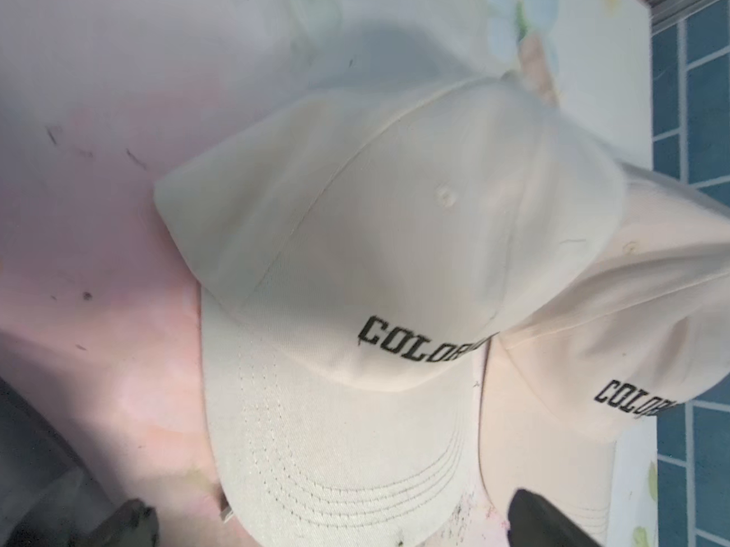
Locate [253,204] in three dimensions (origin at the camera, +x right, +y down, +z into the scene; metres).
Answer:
(-0.044, -0.025, 0.144)

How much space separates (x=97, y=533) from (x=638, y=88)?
1.674 ft

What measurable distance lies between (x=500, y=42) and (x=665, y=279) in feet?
0.615

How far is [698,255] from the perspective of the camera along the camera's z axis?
0.744 ft

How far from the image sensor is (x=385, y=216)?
13.9 cm

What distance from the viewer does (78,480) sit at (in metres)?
0.121

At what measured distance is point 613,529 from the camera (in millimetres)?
350

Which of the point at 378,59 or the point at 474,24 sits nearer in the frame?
the point at 378,59

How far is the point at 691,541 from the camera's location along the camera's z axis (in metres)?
0.420

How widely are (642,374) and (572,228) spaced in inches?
5.51

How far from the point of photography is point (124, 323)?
0.152 meters

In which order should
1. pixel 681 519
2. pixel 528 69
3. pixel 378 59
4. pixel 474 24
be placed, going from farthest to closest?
pixel 681 519 → pixel 528 69 → pixel 474 24 → pixel 378 59

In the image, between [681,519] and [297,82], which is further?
[681,519]

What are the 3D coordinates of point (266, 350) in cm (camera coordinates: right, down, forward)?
(-4.9, 3.5, 17.8)

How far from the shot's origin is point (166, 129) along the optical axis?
16.6cm

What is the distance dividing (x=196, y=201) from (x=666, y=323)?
0.259 meters

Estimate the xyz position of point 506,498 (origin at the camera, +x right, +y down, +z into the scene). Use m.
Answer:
(0.098, 0.148, 0.268)

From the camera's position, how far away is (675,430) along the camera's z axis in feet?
1.440

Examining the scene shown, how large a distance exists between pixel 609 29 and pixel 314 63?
0.320 meters

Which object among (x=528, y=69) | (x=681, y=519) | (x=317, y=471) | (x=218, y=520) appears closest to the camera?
(x=218, y=520)

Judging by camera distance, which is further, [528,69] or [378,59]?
[528,69]

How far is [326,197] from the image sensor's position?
5.42 inches

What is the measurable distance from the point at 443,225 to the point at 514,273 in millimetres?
37
